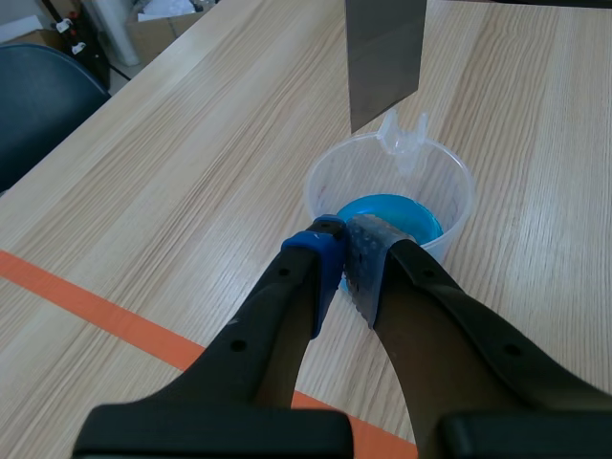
- is the point at (495, 27) behind the plate located at (382, 57) depth-wise
Return JSON.
- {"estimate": true}
- How far off is the point at (230, 271) from whoever took this picture? Report lengths in m. Return JSON.
- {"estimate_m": 0.30}
- How far off is the point at (529, 21) from whoever took this picture? Report lengths in m. Return JSON.
- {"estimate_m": 0.45}
- Between the point at (3, 114) and the point at (251, 307), which is further from where the shot was taken? Return JSON.
- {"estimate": "point at (3, 114)"}
- How far is the point at (425, 74) from me, looking through this camera? Report lengths in m. Return JSON.
- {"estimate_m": 0.41}
- Can you measure the plate located at (382, 57) to the point at (62, 213)? Report lengths in m. Return JSON.
- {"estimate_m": 0.34}
